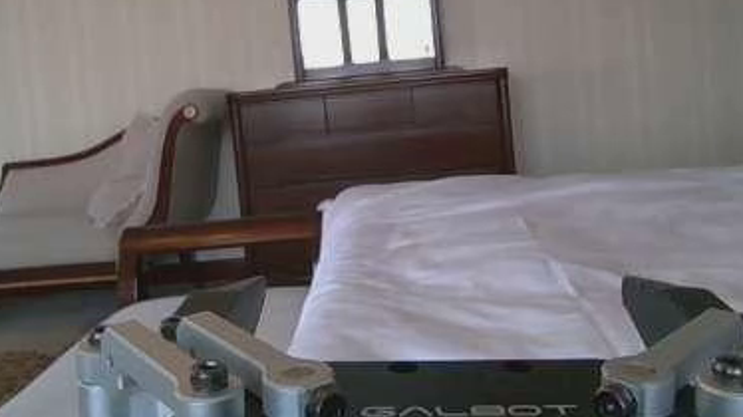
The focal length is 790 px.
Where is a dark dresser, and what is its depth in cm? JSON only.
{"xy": [312, 141], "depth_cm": 319.9}
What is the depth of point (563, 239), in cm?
106.6
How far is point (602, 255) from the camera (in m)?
0.970
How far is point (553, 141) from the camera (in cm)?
368.3
